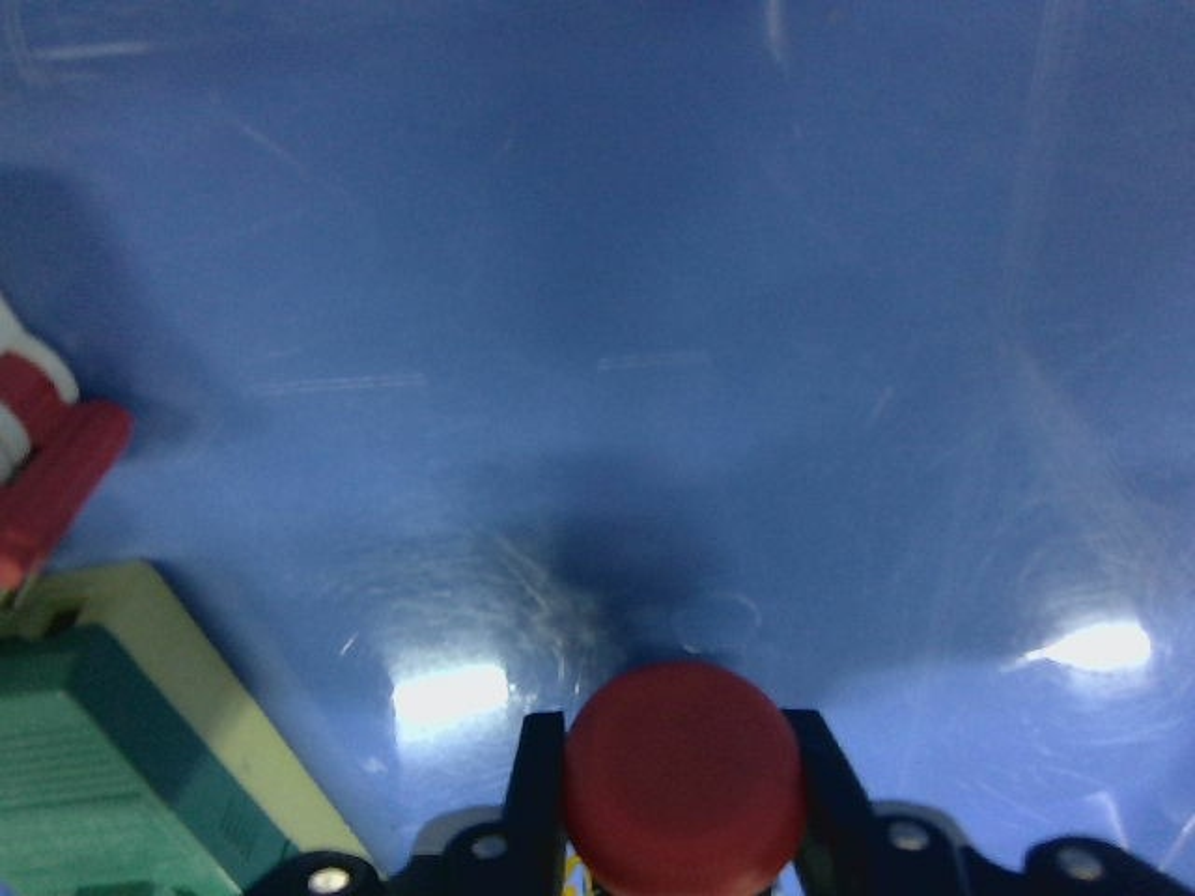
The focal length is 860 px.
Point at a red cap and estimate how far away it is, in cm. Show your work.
Pixel: (682, 756)
Edge pixels: (564, 779), (800, 779)
Size in the image = 800 - 564 = 236 px
Physical size ~ 3.4 cm
Distance from the camera = focal length * physical size / size in the image = 860 * 3.4 / 236 = 12.4 cm
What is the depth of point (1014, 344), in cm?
14.4
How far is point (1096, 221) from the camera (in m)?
0.13
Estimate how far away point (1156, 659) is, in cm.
18.8
